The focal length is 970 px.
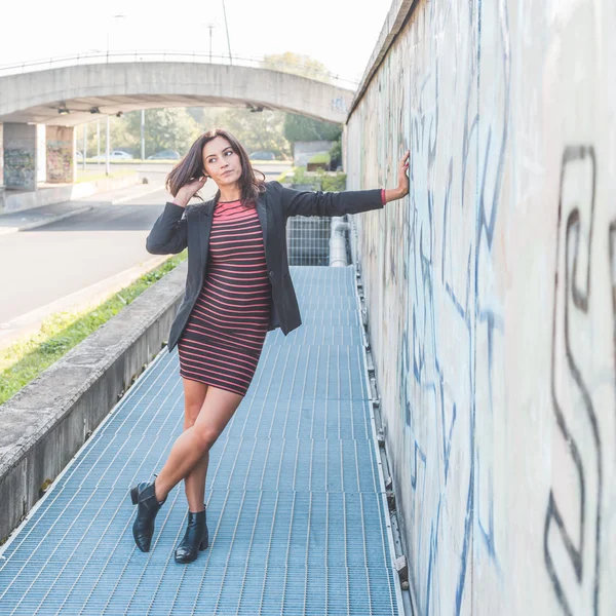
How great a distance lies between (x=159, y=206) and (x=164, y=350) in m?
34.4

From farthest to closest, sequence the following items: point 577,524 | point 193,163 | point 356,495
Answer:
point 356,495 → point 193,163 → point 577,524

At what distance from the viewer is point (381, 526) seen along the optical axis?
469 centimetres

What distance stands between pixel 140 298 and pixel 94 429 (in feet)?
12.2

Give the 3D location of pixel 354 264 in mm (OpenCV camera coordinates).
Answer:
(678, -634, 14133)

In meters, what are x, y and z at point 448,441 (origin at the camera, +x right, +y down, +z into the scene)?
(0.41, 0.40, 2.88)

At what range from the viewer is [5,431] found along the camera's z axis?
4867 millimetres

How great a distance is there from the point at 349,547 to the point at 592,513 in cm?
320

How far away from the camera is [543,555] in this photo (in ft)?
5.41

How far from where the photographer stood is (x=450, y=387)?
2.86 m

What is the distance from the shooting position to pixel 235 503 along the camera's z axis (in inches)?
197

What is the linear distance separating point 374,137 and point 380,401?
3.11m

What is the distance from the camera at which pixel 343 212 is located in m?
4.33

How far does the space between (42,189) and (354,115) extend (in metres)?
28.1

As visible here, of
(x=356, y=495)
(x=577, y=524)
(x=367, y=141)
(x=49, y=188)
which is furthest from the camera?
(x=49, y=188)

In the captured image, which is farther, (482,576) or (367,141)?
(367,141)

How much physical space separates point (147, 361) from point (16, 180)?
114 ft

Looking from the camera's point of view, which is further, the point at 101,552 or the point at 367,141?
the point at 367,141

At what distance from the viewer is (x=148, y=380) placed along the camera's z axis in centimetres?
751

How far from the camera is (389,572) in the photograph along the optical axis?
165 inches

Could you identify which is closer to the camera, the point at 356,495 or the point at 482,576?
the point at 482,576

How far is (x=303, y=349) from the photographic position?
8648mm

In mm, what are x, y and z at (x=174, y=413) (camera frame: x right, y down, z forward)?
(-901, 707, 6543)
